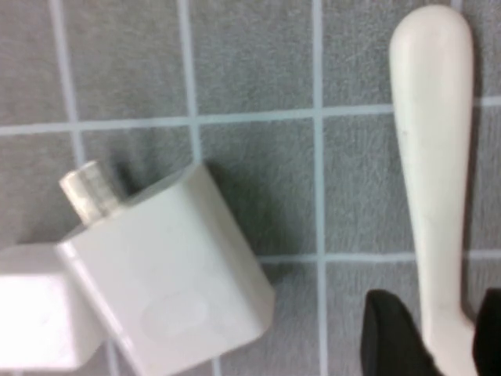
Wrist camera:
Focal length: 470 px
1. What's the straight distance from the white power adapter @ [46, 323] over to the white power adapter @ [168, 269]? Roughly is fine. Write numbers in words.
Four centimetres
